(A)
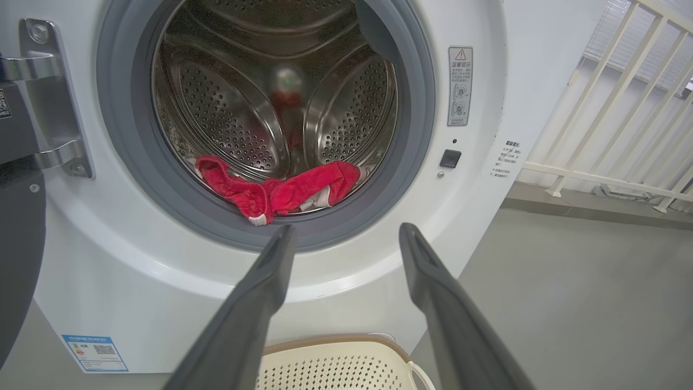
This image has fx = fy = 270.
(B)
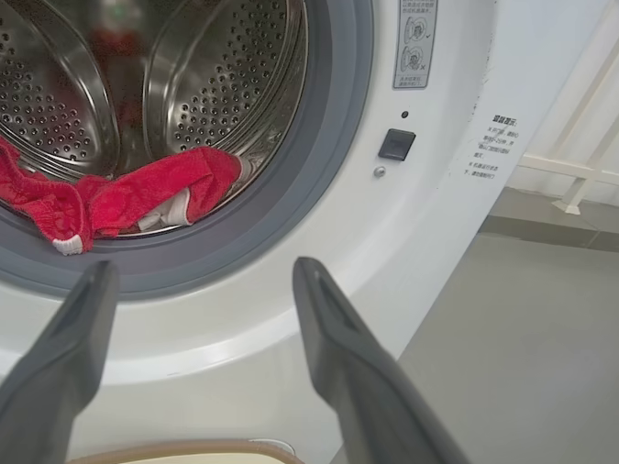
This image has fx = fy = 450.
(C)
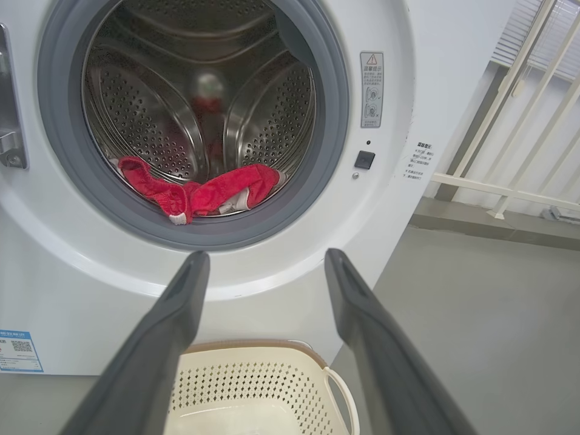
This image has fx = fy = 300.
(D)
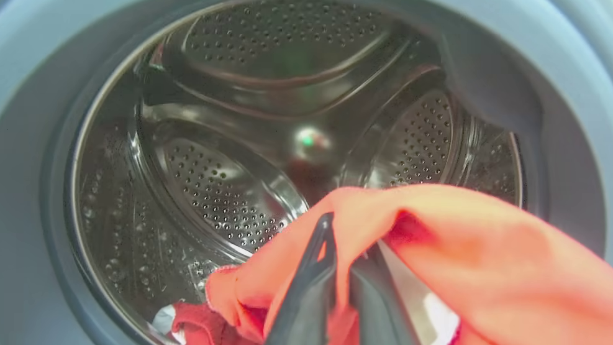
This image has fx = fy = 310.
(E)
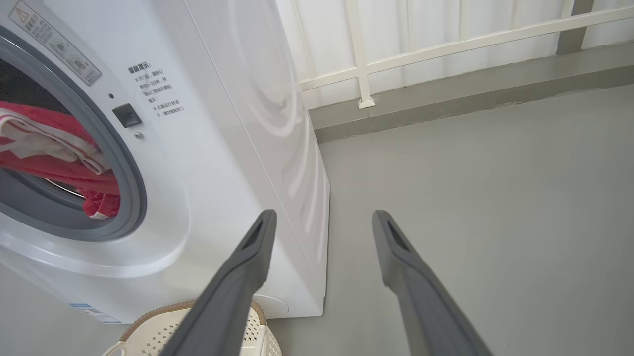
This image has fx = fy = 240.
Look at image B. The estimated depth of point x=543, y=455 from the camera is 788 mm.
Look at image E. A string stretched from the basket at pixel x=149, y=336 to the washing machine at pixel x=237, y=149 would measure 443 mm.
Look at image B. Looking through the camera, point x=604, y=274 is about 1358 mm away.
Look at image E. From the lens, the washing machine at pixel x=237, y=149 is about 259 mm away.
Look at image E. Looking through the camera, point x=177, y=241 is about 363 mm away.
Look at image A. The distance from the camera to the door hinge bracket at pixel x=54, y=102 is 215 mm.
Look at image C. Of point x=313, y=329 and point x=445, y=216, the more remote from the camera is point x=445, y=216.
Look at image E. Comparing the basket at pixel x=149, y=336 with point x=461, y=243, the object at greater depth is point x=461, y=243.
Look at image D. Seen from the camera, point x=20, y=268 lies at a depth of 161 mm.
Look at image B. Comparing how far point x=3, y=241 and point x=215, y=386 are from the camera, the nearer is point x=3, y=241.
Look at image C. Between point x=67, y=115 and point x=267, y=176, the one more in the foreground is point x=67, y=115.
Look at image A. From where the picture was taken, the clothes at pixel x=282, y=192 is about 391 mm away.
